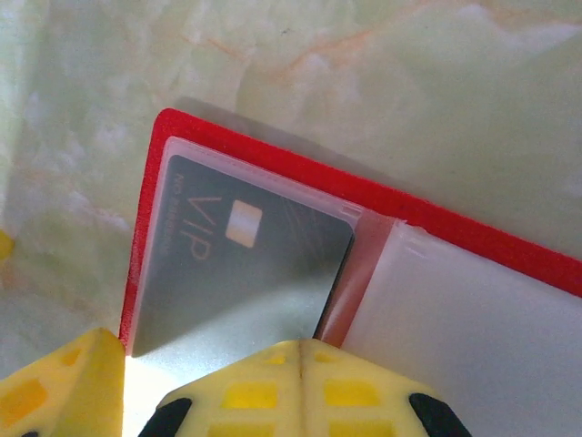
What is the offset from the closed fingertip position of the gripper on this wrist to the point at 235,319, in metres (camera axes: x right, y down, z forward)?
(-0.019, -0.007, 0.012)

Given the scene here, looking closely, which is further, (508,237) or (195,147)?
(195,147)

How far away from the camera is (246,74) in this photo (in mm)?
97

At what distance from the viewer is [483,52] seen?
0.071m

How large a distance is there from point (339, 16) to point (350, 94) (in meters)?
0.018

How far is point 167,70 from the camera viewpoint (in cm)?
10.9

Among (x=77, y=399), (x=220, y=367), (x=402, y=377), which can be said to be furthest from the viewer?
(x=220, y=367)

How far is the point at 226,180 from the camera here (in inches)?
3.88

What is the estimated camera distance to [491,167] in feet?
0.239

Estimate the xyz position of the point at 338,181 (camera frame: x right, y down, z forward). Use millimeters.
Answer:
(11, -9, 86)

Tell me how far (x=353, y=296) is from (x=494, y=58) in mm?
60

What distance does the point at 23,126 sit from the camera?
15.1 cm

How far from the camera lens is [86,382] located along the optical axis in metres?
0.095

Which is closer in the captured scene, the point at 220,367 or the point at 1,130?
the point at 220,367

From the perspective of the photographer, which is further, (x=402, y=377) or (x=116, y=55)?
(x=116, y=55)

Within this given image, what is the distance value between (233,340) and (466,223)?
74mm

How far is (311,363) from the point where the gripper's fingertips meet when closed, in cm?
1.7

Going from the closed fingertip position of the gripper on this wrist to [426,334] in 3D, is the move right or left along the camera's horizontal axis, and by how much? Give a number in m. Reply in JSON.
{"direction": "right", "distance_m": 0.030}

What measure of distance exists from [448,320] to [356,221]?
3.1 centimetres

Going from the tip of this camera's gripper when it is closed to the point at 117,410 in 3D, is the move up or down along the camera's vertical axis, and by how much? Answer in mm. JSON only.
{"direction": "down", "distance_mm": 21}

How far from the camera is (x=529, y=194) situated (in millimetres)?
70

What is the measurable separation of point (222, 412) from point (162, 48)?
0.103 m

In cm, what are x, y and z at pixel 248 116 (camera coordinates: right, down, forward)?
(-1.2, -2.8, 9.8)

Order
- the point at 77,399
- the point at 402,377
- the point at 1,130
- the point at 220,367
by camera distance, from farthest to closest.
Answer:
the point at 1,130, the point at 220,367, the point at 77,399, the point at 402,377

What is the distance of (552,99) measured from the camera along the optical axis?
0.067m

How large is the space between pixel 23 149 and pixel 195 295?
11.1 centimetres

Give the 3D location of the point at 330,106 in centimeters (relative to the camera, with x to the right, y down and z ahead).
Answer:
(0.9, -2.8, 8.7)
